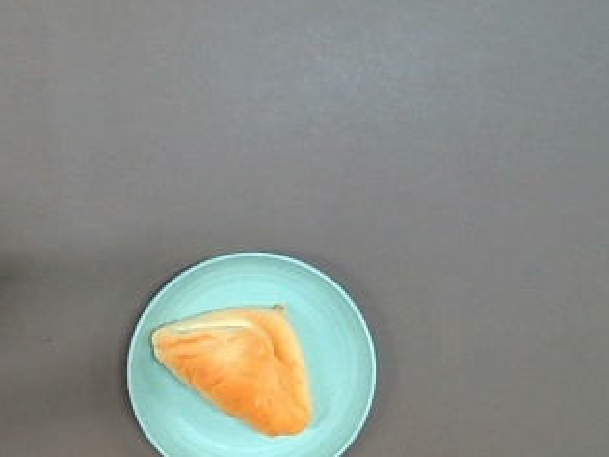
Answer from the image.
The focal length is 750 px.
The surface at 255,286 and the surface at 579,110 are 288 mm apart.
The surface at 105,201 and the surface at 419,108 are 259 mm apart.
The surface at 130,188 and the surface at 160,351 are 133 mm apart.
The distance from the camera to the surface at 185,253 is 597 mm.
